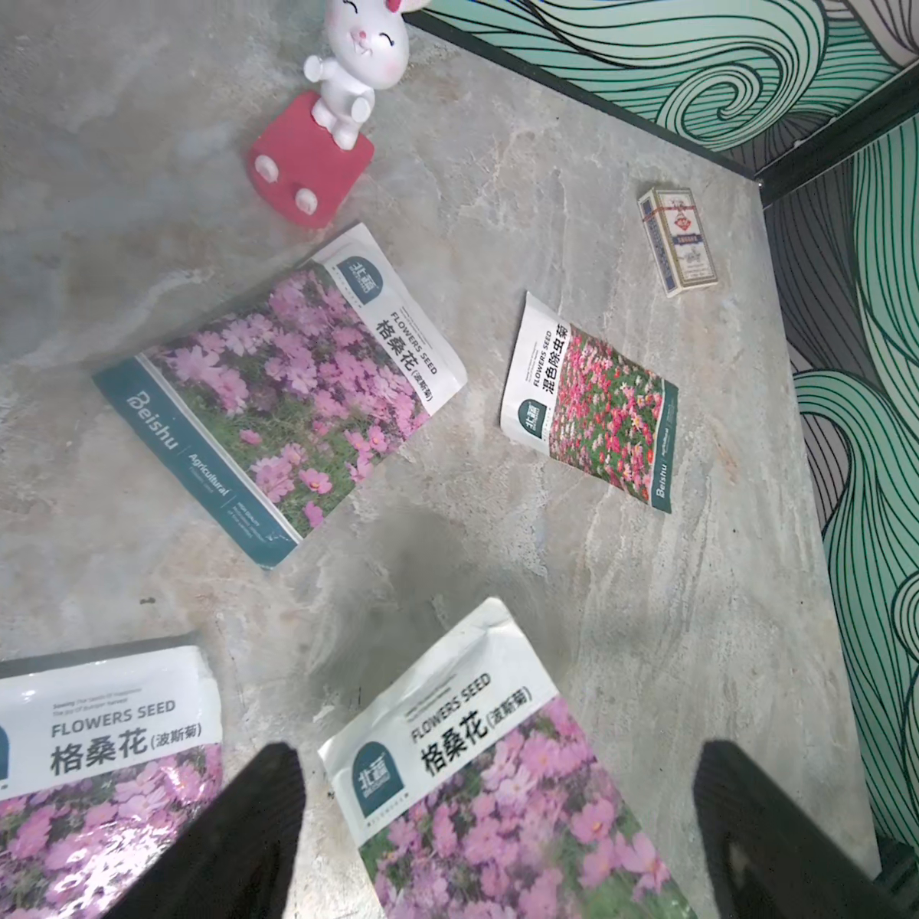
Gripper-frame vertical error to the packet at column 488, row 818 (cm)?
The up/down offset of the packet at column 488, row 818 from the tool axis, in the tool frame, is 11.8 cm down.
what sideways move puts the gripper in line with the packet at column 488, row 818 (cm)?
Seen from the wrist camera, the packet at column 488, row 818 is offset from the fingertips by 0.3 cm to the left.
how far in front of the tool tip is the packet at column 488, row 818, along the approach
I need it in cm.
Along the tool axis, the packet at column 488, row 818 sits beyond the tool tip by 6.1 cm.
